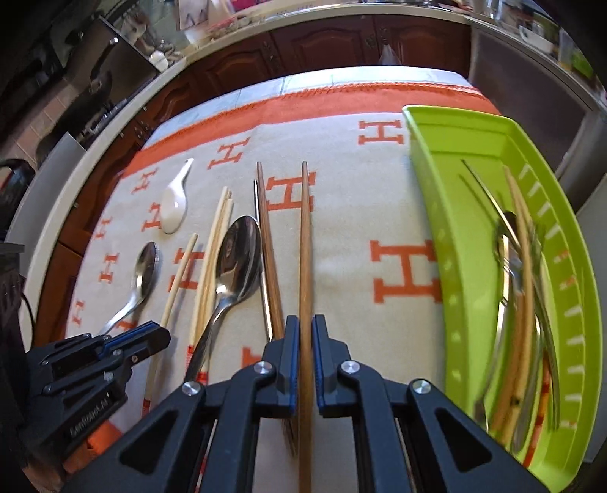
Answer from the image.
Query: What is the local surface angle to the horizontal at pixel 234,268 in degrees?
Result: ~19 deg.
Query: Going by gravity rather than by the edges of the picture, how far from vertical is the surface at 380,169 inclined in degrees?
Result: ~90 deg.
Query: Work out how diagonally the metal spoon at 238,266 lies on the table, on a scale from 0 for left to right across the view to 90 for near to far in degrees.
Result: ~71 deg.
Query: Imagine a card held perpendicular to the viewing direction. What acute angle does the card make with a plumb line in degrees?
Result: ~58 deg.
